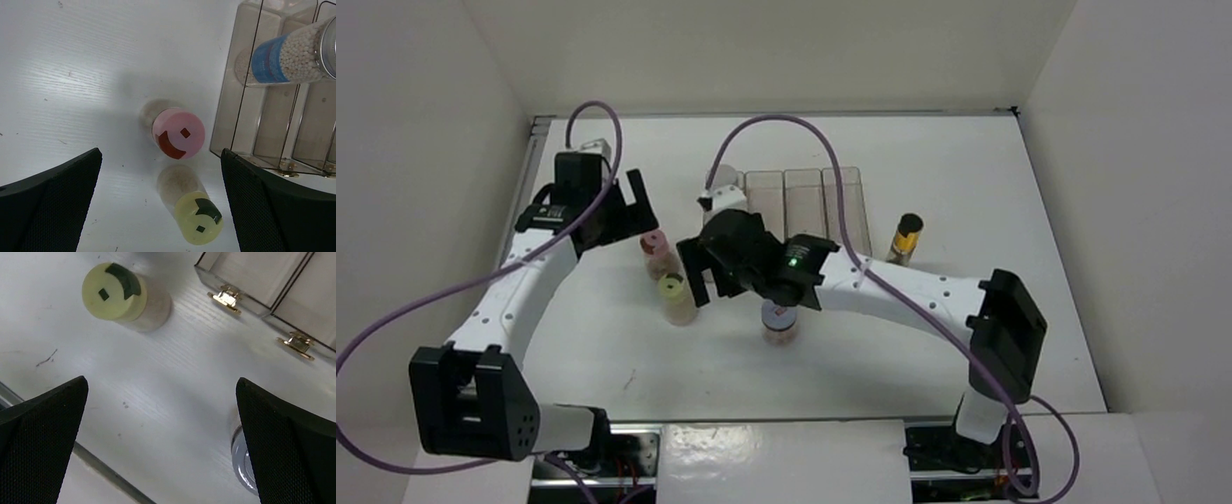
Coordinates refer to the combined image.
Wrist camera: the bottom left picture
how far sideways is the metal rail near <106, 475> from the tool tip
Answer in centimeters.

It comes to 7.8cm left.

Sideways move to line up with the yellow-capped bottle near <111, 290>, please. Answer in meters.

It comes to 0.042m left.

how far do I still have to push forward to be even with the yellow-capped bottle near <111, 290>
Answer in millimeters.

The yellow-capped bottle near <111, 290>: 86mm.

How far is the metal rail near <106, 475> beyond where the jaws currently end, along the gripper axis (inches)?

The metal rail near <106, 475>: 0.2in.

